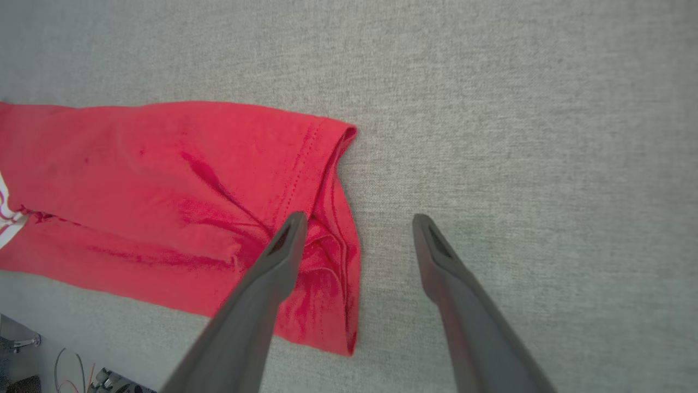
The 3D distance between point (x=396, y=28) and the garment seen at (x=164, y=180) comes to six inches.
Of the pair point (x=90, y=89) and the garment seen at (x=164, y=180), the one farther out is point (x=90, y=89).
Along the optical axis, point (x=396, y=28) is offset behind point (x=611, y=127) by one inch.
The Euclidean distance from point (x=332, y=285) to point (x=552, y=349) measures four inches.
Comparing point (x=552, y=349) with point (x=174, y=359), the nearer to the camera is point (x=552, y=349).
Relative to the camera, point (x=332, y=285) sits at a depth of five inches.
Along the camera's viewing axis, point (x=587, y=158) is four inches out.
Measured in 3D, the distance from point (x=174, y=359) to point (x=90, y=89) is nine inches.
